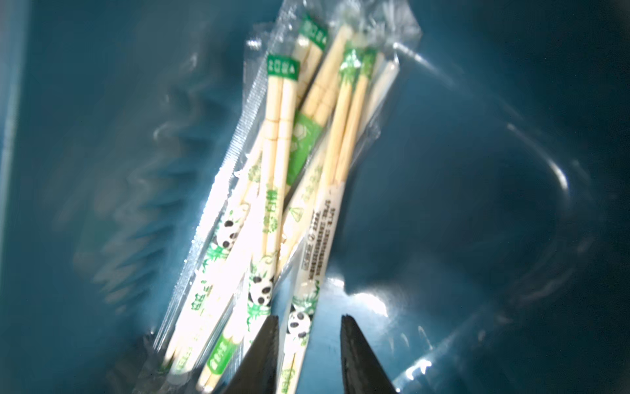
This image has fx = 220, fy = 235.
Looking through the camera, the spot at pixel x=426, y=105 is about 7.9 cm away.
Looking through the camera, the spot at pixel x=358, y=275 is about 10.2 cm away.
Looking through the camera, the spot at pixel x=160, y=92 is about 6.4 cm away.
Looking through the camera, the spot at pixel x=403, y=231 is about 9.2 cm away.
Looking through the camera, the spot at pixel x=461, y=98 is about 7.6 cm away.
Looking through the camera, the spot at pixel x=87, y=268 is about 7.9 cm away.
